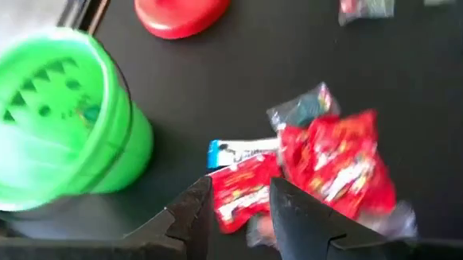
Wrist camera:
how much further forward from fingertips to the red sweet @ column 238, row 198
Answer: Roughly 14.4 centimeters.
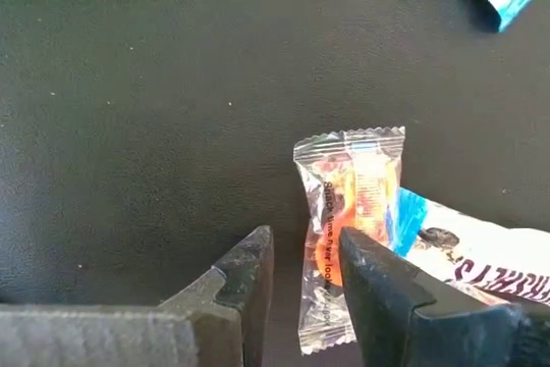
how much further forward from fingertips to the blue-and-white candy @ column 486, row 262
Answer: Roughly 1.2 centimeters.
